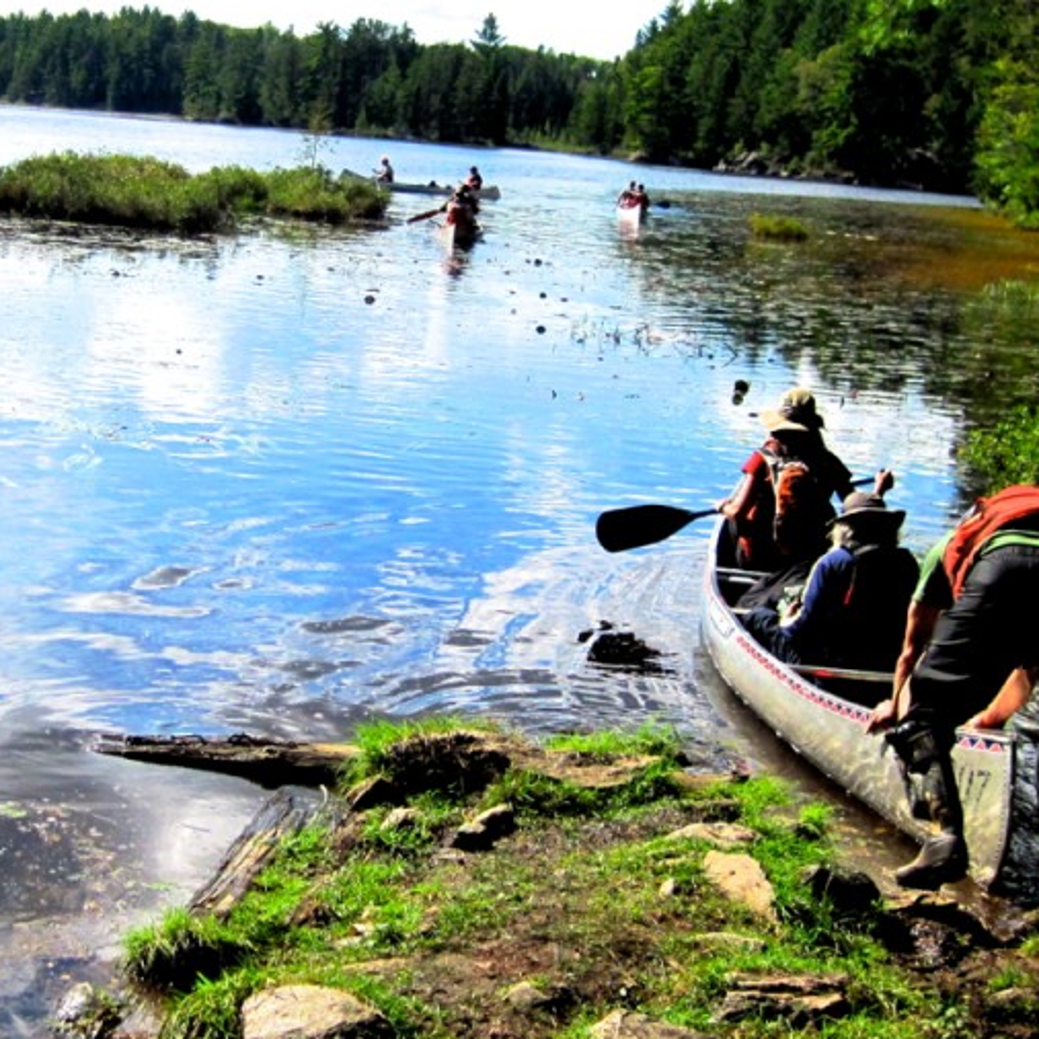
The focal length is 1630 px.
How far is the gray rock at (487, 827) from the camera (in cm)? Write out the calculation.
Opposite edges: (451, 846), (514, 814)
Physical size ≈ 35.3 cm
Apparent size = sqrt((514 - 451)^2 + (846 - 814)^2) = 71 px
Distance = focal length * physical size / apparent size = 1630 * 35.3 / 71 = 810.4 cm
